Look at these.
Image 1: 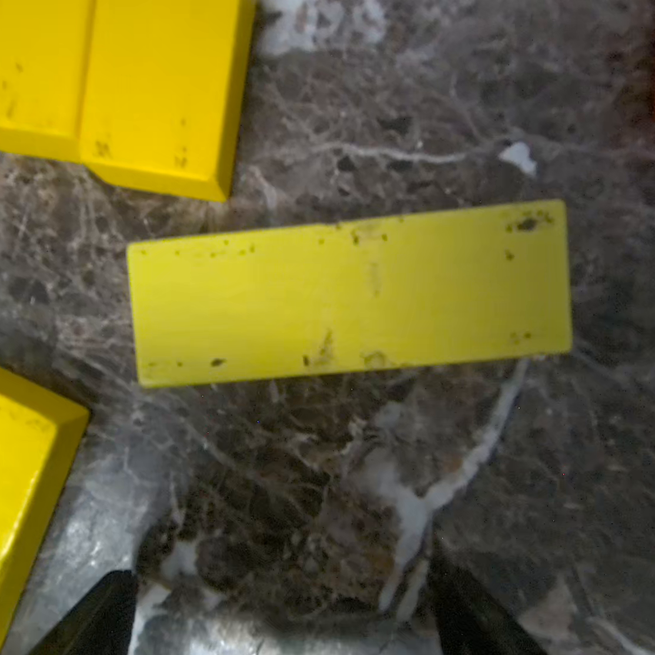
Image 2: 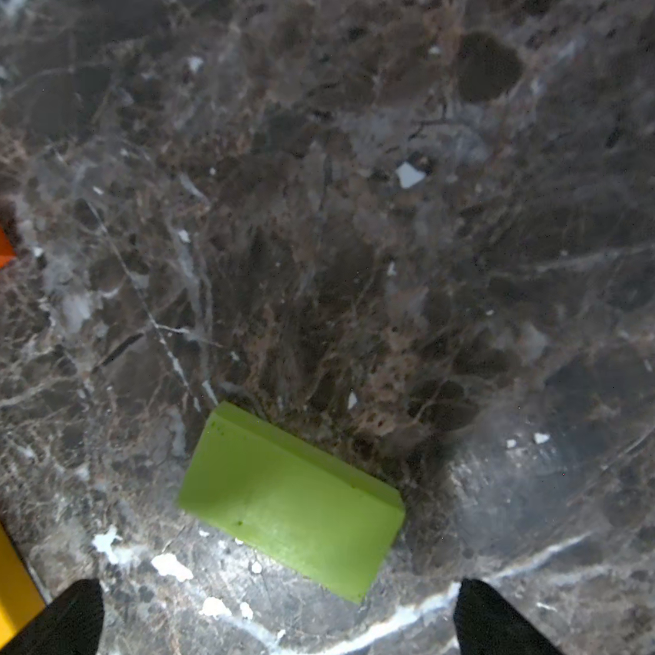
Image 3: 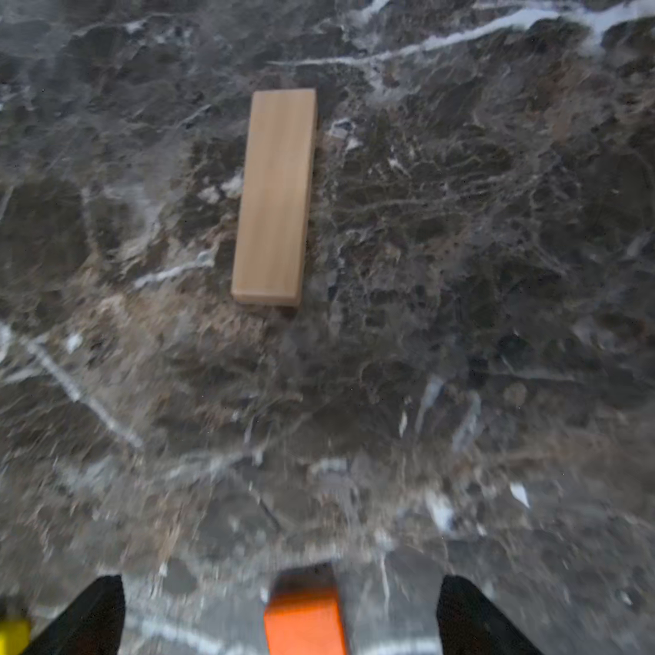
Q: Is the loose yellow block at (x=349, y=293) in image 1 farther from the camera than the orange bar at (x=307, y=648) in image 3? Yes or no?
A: no
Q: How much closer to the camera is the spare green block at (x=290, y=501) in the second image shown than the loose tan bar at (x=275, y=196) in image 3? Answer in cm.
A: 6.1 centimetres
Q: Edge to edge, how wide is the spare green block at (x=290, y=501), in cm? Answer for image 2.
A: 3.3 centimetres
